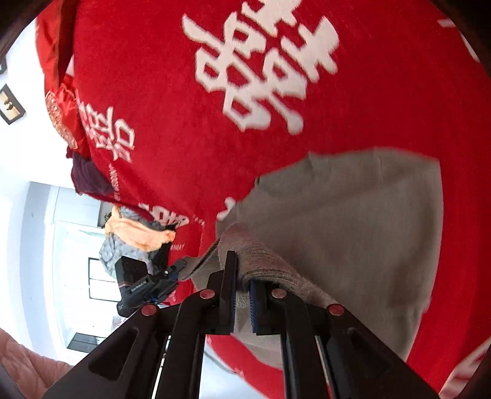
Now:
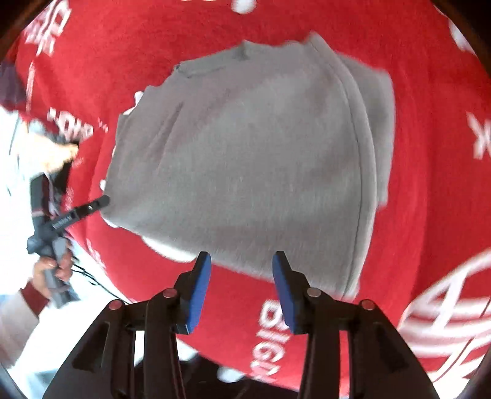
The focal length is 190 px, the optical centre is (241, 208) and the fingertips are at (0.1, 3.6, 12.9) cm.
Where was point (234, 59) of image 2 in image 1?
[305, 173]
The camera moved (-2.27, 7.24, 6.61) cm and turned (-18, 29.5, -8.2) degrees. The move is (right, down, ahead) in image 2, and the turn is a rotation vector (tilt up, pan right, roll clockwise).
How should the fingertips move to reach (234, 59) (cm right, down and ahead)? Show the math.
Match in image 1: (305, 173)
Lens distortion: too large to triangulate
Depth by eye ≈ 20.9 cm
Right of the camera ≈ -1.0 cm
Down from the camera ≈ -21.4 cm
From the fingertips = (right, down, depth) - fingertips = (-1.0, -21.4, 20.9) - (0.1, 3.6, 12.9) = (-1.1, -25.0, 8.0) cm
Between the fingers? no
